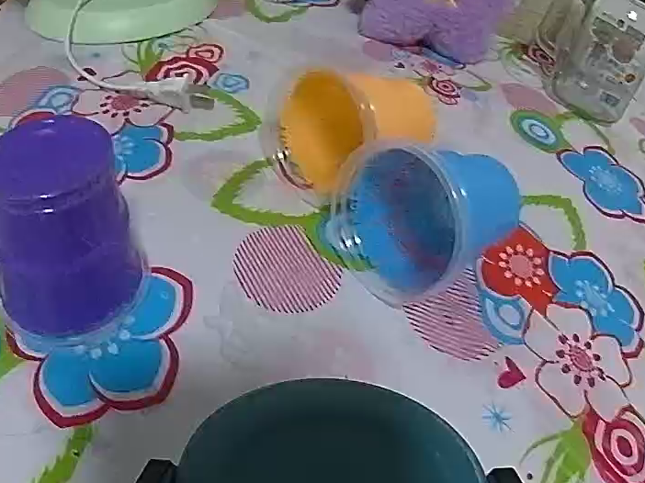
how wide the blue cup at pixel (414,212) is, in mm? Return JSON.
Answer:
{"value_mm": 86}
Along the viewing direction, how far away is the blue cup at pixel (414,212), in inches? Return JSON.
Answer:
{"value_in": 11.6}
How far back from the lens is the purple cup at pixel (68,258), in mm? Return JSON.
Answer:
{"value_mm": 202}
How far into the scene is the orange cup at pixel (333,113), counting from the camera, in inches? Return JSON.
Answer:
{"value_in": 12.1}
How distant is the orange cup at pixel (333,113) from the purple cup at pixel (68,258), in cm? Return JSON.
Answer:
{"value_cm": 17.6}
